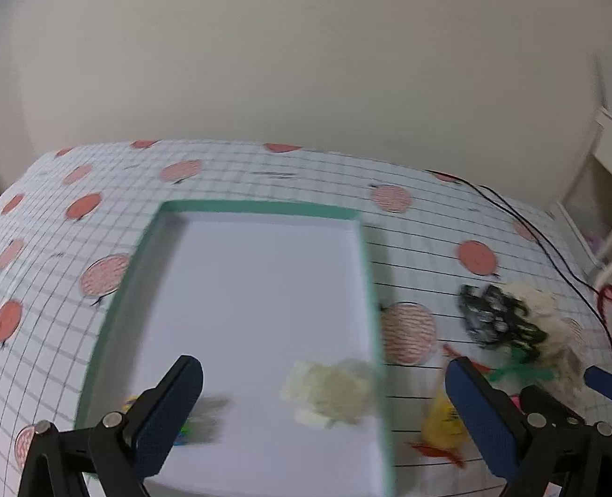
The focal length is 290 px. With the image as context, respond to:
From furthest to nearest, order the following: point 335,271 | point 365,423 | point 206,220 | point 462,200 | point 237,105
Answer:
point 237,105 > point 462,200 > point 206,220 > point 335,271 > point 365,423

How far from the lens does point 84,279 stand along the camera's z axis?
10.23 inches

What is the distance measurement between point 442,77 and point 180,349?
1.833 feet

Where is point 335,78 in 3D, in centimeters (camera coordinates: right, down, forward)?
(4.5, -29.8, 44.0)

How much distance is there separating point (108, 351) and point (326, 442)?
193 mm

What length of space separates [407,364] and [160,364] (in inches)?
8.42

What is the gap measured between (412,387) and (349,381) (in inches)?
3.31

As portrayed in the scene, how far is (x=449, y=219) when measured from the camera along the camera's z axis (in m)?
0.384

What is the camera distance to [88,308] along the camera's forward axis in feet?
0.773

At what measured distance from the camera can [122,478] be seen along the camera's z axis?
0.119 ft

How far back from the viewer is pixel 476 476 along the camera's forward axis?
149 millimetres

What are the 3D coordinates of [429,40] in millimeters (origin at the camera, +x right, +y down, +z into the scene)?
(203, -368, 368)

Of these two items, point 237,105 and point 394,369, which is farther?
point 237,105

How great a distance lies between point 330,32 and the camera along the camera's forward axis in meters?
0.385

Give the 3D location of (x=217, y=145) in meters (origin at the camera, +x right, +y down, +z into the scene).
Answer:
(-0.162, -0.188, 0.482)

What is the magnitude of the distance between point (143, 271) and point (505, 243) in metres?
0.481

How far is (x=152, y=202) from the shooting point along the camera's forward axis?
0.360m

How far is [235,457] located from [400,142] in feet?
1.775

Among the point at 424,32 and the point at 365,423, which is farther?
the point at 424,32

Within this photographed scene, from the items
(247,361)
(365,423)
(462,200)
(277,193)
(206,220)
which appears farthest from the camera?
(462,200)

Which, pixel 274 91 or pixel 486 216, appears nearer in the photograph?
pixel 486 216

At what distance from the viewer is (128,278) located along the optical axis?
0.238m

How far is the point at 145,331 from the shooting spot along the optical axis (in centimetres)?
22.5
